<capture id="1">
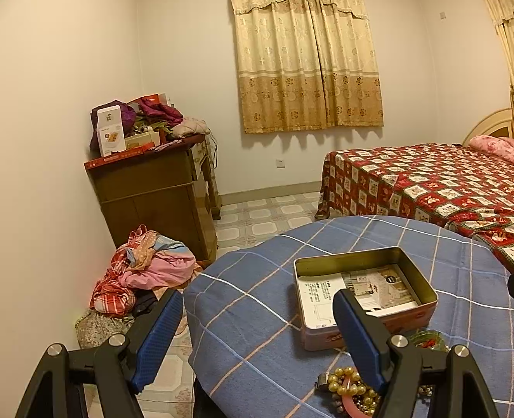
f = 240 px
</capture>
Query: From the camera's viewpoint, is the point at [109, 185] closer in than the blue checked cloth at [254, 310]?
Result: No
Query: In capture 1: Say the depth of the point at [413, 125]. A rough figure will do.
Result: 2325 mm
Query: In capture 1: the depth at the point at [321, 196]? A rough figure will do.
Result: 1711 mm
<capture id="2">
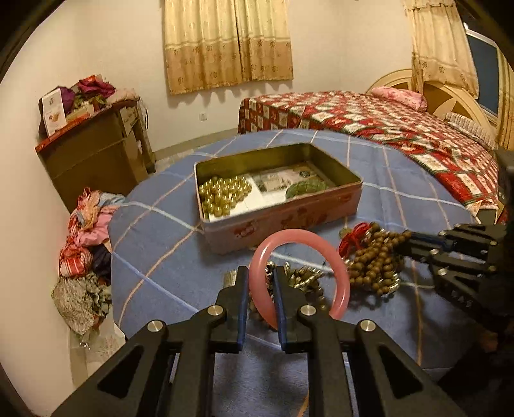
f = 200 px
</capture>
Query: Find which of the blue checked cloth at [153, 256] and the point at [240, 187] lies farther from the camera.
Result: The point at [240, 187]
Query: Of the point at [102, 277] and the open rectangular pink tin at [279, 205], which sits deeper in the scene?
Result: The point at [102, 277]
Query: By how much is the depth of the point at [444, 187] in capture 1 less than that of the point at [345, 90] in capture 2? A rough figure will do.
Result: 1658 mm
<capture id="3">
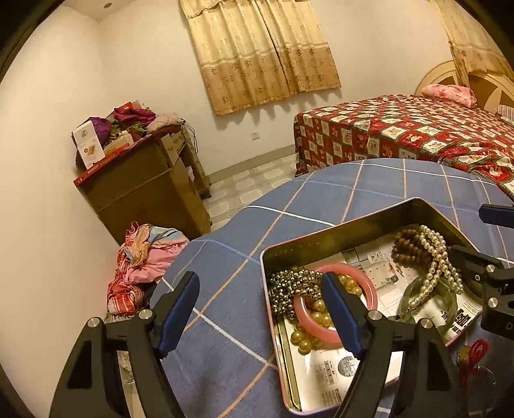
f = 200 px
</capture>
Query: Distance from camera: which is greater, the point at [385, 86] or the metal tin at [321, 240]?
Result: The point at [385, 86]
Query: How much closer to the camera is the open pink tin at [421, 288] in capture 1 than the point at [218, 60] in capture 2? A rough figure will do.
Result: 1273 mm
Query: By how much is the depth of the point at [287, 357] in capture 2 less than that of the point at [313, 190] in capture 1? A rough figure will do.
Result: 2435 mm
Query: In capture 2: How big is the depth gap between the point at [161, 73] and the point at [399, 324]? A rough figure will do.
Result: 1321 mm
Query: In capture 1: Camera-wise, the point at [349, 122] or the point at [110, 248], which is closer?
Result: The point at [110, 248]
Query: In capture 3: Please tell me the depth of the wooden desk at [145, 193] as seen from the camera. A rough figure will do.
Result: 952 mm
